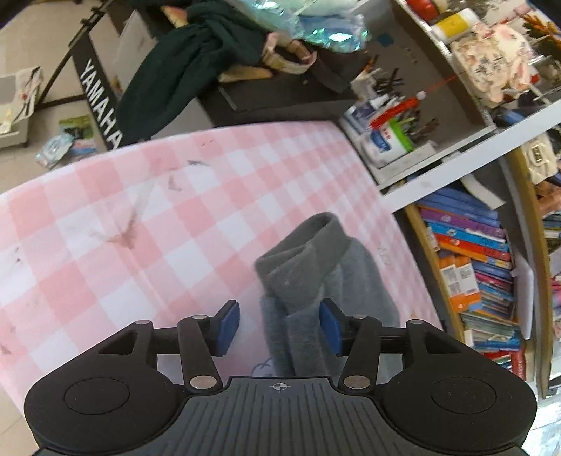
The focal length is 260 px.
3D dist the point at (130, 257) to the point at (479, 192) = 0.595m.
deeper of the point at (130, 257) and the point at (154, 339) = The point at (130, 257).
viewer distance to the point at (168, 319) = 0.135m.
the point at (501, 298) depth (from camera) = 0.505m.
